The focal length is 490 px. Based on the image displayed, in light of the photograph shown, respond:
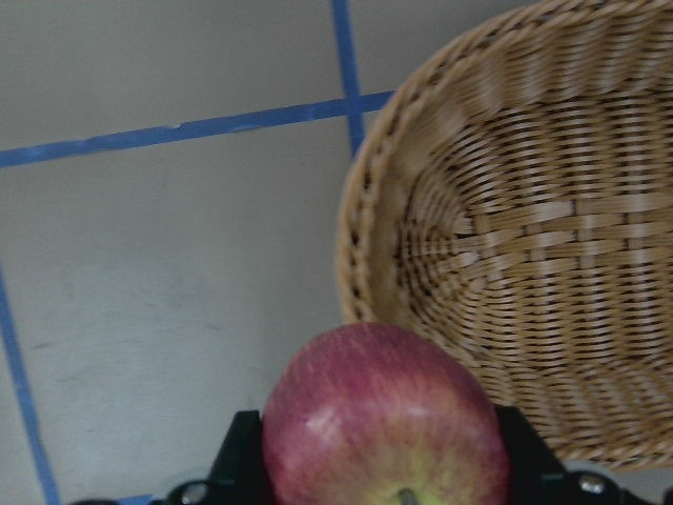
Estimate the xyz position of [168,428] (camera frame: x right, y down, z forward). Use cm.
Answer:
(-11.2, 11.5, 32.2)

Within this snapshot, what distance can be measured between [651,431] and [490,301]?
0.361ft

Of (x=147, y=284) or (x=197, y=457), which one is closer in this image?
(x=147, y=284)

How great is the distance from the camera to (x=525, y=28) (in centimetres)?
22.7

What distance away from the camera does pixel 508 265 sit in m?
0.294

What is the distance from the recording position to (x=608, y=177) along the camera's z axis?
0.944 feet

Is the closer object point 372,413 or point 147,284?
point 372,413

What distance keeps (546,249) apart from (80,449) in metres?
0.326

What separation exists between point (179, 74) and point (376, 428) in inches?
9.65

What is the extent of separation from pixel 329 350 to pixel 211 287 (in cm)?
18.1

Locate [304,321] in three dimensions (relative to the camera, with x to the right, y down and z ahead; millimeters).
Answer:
(-21, 43, 313)

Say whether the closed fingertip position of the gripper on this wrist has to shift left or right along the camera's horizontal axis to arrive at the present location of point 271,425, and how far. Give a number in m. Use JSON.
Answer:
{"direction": "left", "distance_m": 0.030}

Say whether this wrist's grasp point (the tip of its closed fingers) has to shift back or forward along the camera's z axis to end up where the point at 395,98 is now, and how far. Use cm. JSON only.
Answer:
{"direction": "forward", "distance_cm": 7.1}

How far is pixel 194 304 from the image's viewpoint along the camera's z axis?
1.015 ft

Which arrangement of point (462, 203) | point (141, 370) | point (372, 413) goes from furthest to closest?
point (141, 370)
point (462, 203)
point (372, 413)

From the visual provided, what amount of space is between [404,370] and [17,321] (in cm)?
28.2

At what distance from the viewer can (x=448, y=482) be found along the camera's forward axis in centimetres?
12.4

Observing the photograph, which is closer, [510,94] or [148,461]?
[510,94]

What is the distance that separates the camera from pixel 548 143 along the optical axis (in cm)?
28.3

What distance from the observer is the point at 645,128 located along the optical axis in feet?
0.933

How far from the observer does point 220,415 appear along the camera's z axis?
32.2cm

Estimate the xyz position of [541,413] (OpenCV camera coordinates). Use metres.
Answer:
(0.119, 0.093, 0.285)

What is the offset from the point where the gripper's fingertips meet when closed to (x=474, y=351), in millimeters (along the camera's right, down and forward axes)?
(73, 3, 143)

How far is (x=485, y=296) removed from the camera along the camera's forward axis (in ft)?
0.976

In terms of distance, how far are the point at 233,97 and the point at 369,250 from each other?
130 millimetres

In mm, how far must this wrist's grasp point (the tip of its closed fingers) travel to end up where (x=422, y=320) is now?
143

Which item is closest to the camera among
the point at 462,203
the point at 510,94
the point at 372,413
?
the point at 372,413
